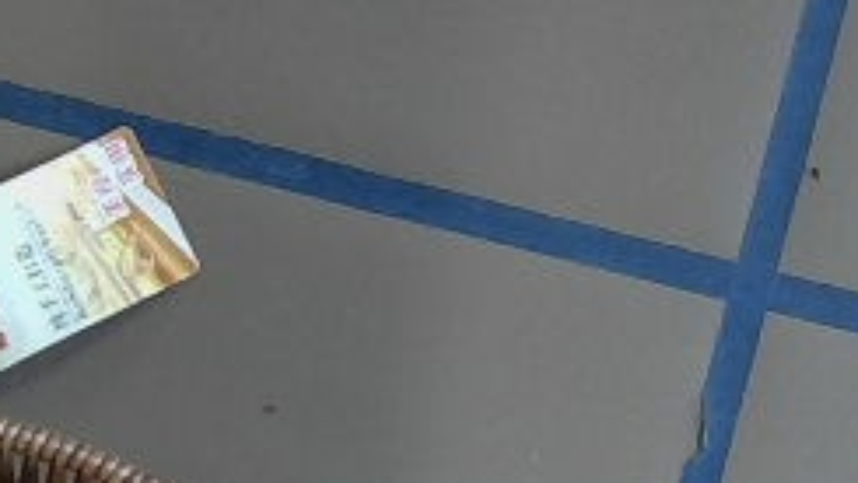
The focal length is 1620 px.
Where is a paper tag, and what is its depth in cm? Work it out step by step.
Pixel: (57, 250)
Edges: (1, 187), (73, 331)
Apparent size = sqrt((73 - 1)**2 + (331 - 187)**2) = 161 px
Real size ~ 4.1 cm
Distance = focal length * real size / apparent size = 1620 * 4.1 / 161 = 41.3 cm
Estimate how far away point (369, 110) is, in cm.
41.2
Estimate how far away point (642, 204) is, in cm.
40.8
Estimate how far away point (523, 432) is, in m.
0.410
